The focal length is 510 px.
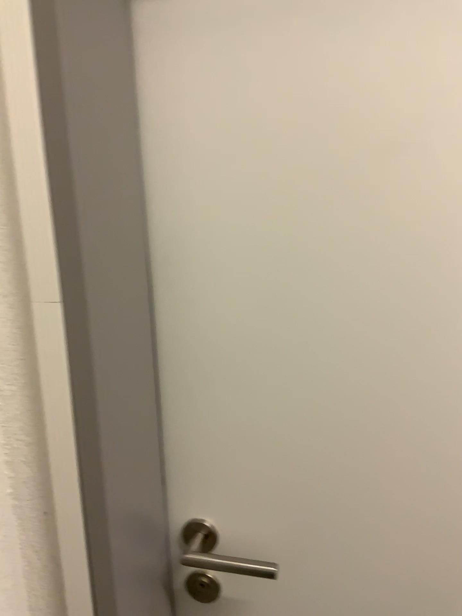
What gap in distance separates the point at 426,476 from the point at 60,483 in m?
0.45

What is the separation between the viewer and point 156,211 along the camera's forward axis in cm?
67

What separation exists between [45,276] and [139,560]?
416mm

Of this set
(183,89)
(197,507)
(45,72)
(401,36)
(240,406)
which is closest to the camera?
(45,72)

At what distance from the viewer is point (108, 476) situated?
1.96 ft

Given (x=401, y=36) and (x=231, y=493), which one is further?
(x=231, y=493)

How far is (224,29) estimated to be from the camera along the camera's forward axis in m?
0.60

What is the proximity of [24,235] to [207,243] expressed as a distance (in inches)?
8.6

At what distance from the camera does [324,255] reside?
0.62 meters

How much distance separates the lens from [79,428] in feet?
1.89

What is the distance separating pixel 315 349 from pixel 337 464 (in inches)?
6.3

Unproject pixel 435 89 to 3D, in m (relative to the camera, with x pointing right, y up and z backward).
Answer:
(0.22, 0.23, -0.55)

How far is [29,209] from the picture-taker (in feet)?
1.77

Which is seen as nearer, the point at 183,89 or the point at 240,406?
the point at 183,89

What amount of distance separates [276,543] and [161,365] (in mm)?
300

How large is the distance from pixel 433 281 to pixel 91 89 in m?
0.43

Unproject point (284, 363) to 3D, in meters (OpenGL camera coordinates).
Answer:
(0.07, -0.08, -0.67)

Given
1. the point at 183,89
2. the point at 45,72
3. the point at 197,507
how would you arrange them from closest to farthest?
the point at 45,72 < the point at 183,89 < the point at 197,507

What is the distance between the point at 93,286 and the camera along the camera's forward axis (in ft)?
1.80

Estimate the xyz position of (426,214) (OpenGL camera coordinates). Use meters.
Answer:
(0.22, 0.10, -0.58)

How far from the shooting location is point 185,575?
779 mm

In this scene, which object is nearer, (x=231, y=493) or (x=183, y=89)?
(x=183, y=89)

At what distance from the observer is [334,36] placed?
568mm
